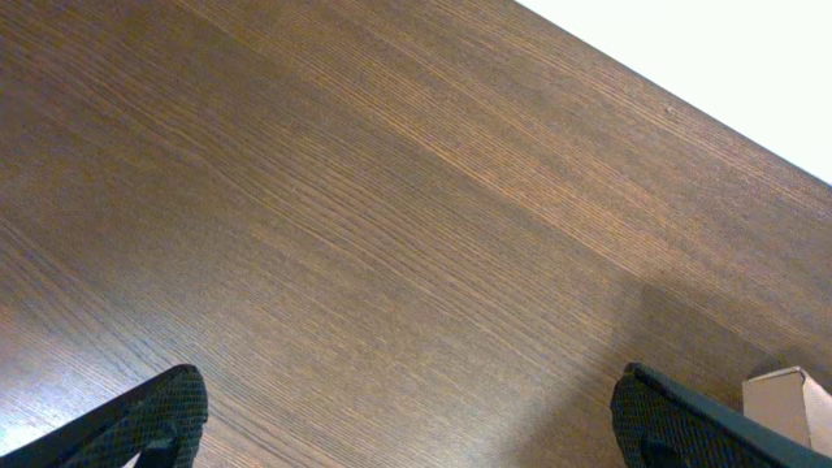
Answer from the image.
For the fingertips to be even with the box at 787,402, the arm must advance 5.9 in.
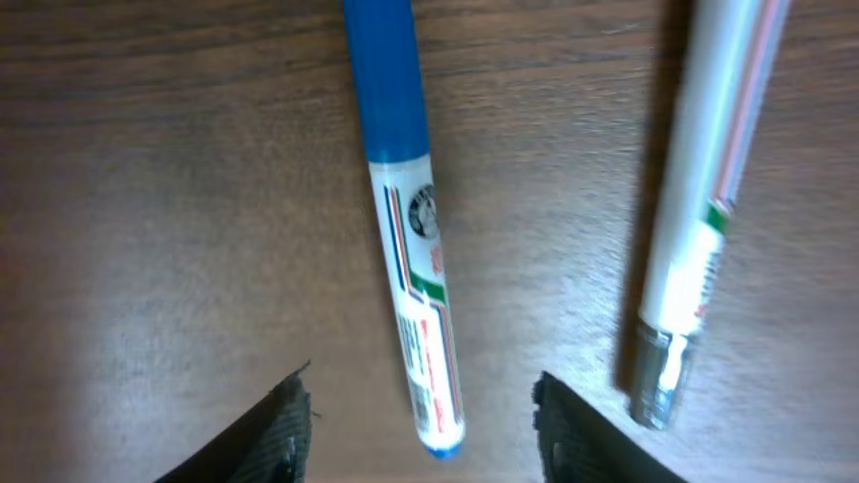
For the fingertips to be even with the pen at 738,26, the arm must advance 1.1 in.
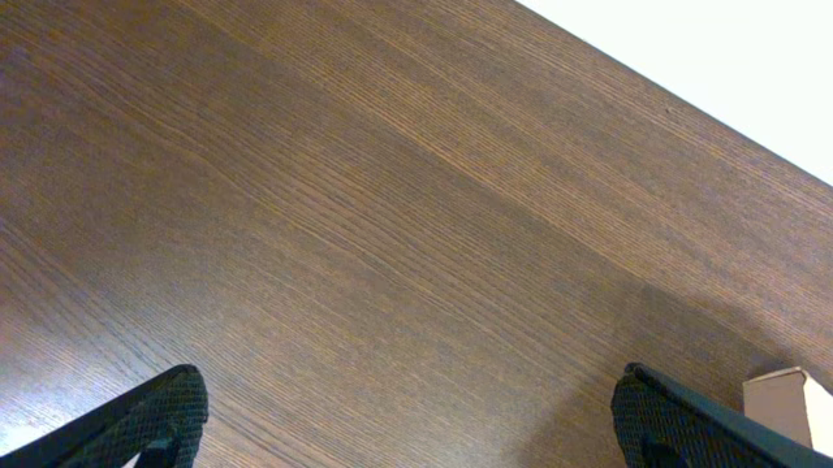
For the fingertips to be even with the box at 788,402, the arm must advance 6.2 in.
